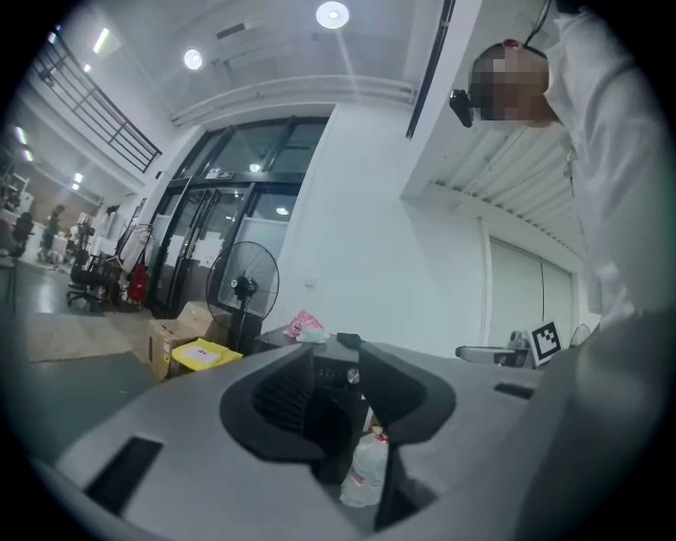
distance camera to the pedestal fan at (241, 287) (m) = 1.24
closer to viewer the point at (365, 167) vs the point at (349, 312) = point at (349, 312)
more distant of the point at (332, 257) / the point at (280, 180) = point at (280, 180)
the point at (454, 343) z-depth (m) = 1.35
